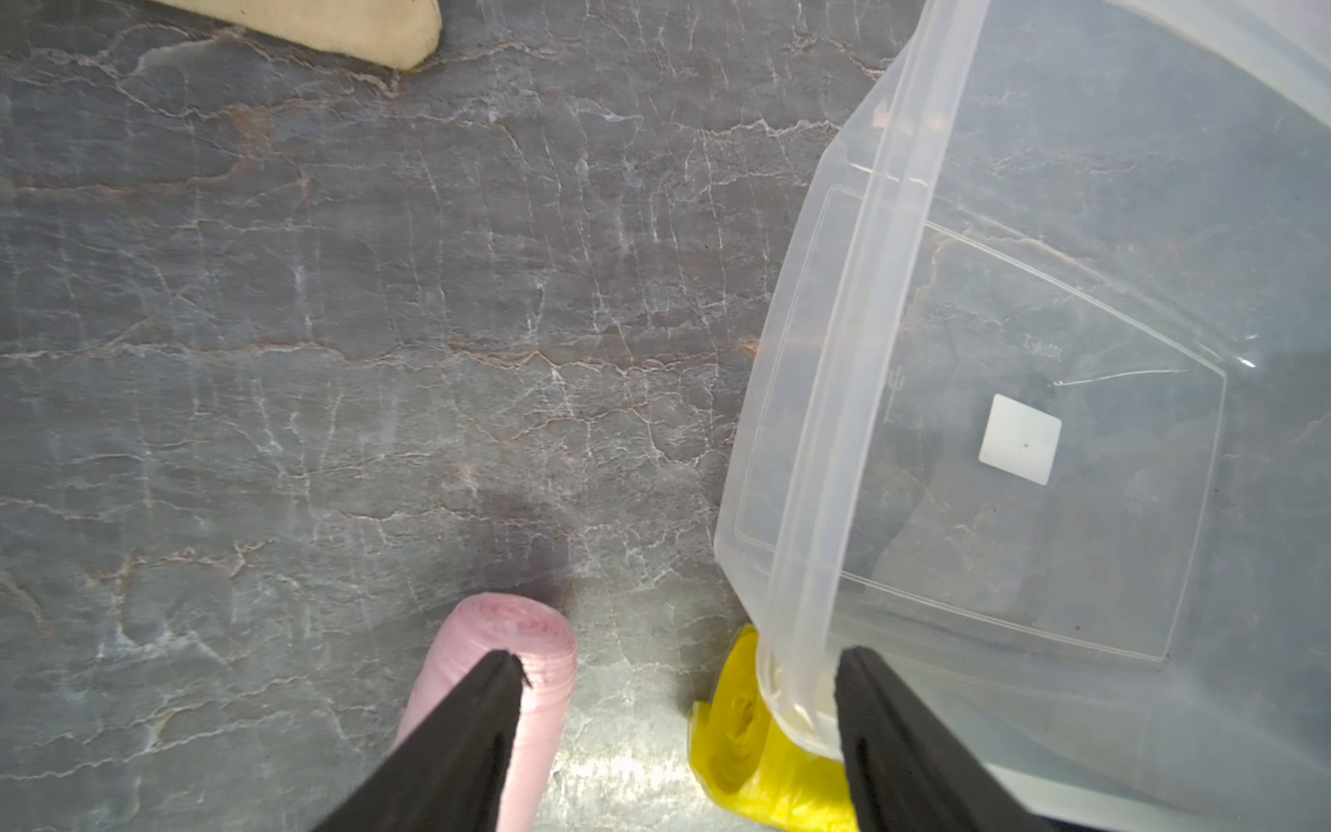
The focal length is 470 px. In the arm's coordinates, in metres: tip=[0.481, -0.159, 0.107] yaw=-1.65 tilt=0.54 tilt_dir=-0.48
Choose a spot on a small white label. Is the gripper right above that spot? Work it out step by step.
Small white label: pixel (1019, 446)
Going straight down, the gripper lands at: (615, 554)
Offset right in the picture ≈ 0.190 m
Offset up in the picture ≈ 0.037 m
Picture right, in the arm's axes = (cos(yaw), sin(yaw)) = (cos(-1.65), sin(-1.65)) = (-0.079, -0.997)
Picture up, in the arm's axes = (-sin(yaw), cos(yaw)) = (0.997, -0.079)
Move = offset right · picture right + offset up · picture up = 0.190 · (-0.079, -0.997) + 0.037 · (0.997, -0.079) = (0.022, -0.192) m
Target = tip + move = (0.481, -0.159) + (0.022, -0.192) = (0.503, -0.351) m
Distance to move = √(0.022² + (-0.192)²) = 0.193 m
Lined up (within 0.02 m)? 0.193 ≥ 0.02, so no
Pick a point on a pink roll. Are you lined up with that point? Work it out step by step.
Pink roll: pixel (492, 622)
Going straight down, the gripper lands at: (615, 554)
Offset right in the picture ≈ -0.041 m
Offset up in the picture ≈ -0.009 m
Picture right, in the arm's axes = (cos(yaw), sin(yaw)) = (cos(-1.65), sin(-1.65)) = (-0.079, -0.997)
Picture up, in the arm's axes = (-sin(yaw), cos(yaw)) = (0.997, -0.079)
Move = offset right · picture right + offset up · picture up = -0.041 · (-0.079, -0.997) + (-0.009) · (0.997, -0.079) = (-0.006, 0.042) m
Target = tip + move = (0.481, -0.159) + (-0.006, 0.042) = (0.475, -0.117) m
Distance to move = √((-0.006)² + 0.042²) = 0.042 m
Lined up (within 0.02 m)? 0.042 ≥ 0.02, so no
